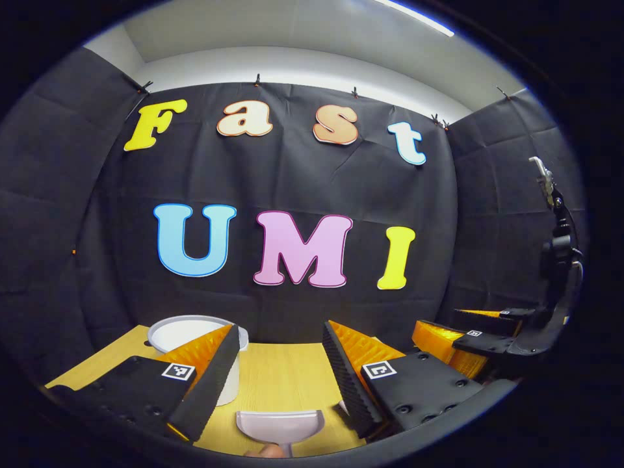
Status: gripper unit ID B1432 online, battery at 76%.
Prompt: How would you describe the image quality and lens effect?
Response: Fairly clear, with strong fisheye distortion and dark edges.

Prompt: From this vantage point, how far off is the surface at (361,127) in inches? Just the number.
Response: 27

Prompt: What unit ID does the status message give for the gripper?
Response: The gripper's unit ID is B1432.

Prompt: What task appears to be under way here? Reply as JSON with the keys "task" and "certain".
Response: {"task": "possibly picking up or moving the dustpan-like object on the table", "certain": false}

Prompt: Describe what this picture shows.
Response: A fisheye view shows gripper jaws with black and orange parts over a light wooden table holding a pale container and a dustpan-like object, with colourful letters reading "Fast UMI" on a black cloth backdrop.

